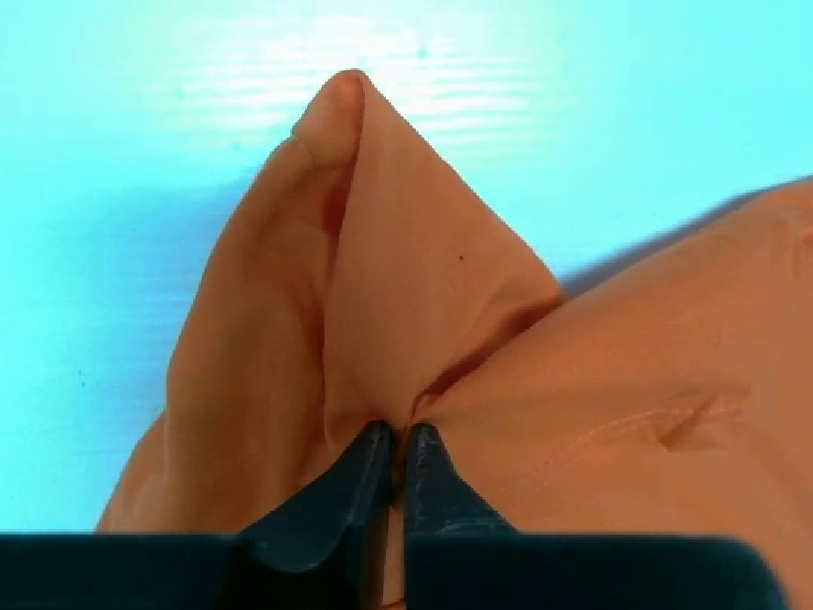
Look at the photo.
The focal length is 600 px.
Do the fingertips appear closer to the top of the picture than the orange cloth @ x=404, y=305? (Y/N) N.
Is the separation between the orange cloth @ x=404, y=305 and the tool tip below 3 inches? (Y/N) Y.
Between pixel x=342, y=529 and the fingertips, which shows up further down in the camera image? Pixel x=342, y=529.
